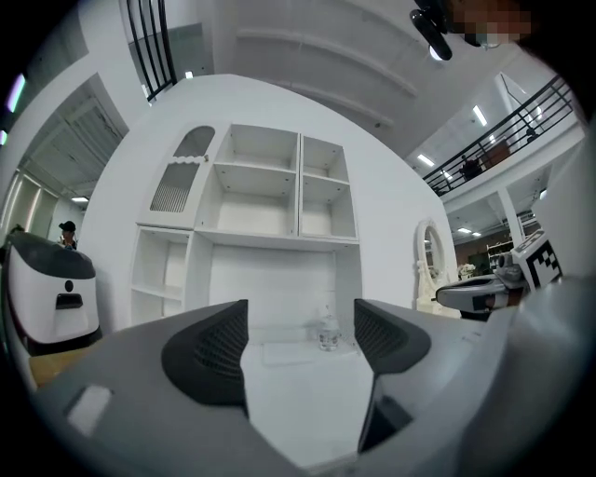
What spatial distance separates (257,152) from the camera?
81.3 cm

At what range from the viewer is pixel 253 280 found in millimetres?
670

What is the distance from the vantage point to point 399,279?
89.2 cm

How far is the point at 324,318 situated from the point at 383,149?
173.9 centimetres

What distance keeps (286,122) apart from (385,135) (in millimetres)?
4595

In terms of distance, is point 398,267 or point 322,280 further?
point 398,267

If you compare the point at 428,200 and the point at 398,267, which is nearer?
the point at 398,267

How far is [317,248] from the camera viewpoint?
27.18 inches

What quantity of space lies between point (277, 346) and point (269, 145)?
110.2 cm

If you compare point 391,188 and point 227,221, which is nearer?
point 227,221

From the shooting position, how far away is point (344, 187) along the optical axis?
69.7cm

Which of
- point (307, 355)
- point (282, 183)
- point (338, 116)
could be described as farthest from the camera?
point (338, 116)

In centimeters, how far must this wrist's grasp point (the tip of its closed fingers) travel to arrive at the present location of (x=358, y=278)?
54.2

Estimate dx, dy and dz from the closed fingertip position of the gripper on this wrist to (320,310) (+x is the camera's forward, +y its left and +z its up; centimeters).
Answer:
(59.9, -10.5, -35.4)

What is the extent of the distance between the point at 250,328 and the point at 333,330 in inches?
15.77

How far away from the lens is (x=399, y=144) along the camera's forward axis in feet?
12.346

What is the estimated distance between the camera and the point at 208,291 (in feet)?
1.927

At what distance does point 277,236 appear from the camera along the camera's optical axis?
0.511 m

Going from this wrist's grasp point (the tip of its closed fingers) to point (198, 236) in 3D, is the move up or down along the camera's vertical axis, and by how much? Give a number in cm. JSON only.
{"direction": "up", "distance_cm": 5.3}

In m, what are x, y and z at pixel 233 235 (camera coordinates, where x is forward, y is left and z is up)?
(0.491, 0.246, 0.003)

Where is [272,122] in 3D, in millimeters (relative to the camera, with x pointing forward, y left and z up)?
(975, 230, 948)

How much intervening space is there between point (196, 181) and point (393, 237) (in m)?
1.271

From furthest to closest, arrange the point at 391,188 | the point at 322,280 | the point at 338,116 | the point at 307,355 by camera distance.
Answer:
the point at 338,116 → the point at 391,188 → the point at 322,280 → the point at 307,355

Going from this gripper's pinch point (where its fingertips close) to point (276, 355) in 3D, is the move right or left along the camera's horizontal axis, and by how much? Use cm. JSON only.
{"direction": "left", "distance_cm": 10.7}

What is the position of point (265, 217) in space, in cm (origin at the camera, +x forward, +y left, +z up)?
(76.6, 19.0, 10.4)

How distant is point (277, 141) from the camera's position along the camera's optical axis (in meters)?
0.739

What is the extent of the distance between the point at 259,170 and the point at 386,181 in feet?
3.730
